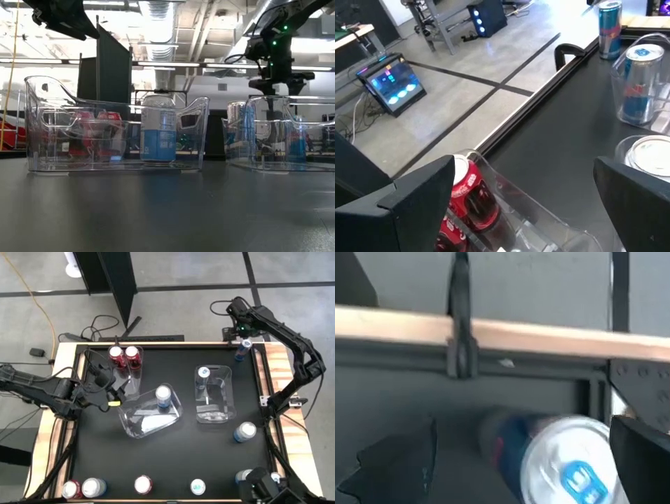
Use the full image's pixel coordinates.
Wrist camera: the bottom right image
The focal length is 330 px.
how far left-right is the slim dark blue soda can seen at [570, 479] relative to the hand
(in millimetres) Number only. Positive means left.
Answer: -23
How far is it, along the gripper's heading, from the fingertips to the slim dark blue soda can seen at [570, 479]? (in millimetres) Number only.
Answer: 20
